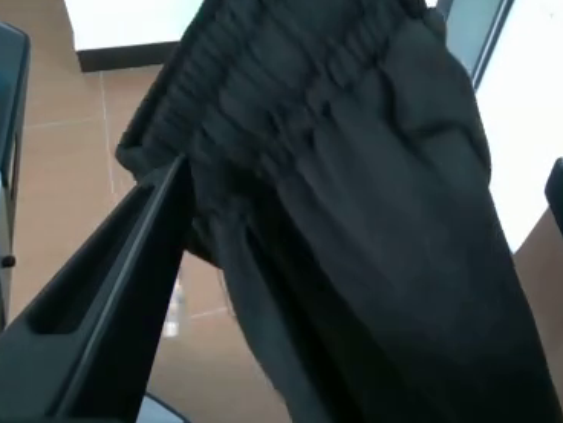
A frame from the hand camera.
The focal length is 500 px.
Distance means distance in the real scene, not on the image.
Operator: Calculate the distance from pixel (543, 101) to pixel (97, 57).
Robot: 4.9 ft.
Operator: Now determine: pixel (543, 101) or pixel (493, 108), which is farther from the camera?
Robot: Pixel (493, 108).
Operator: hey which is further back, pixel (97, 57) or pixel (557, 65)
Robot: Pixel (97, 57).
Operator: i need the depth for pixel (508, 126)
Robot: 3.9 ft.
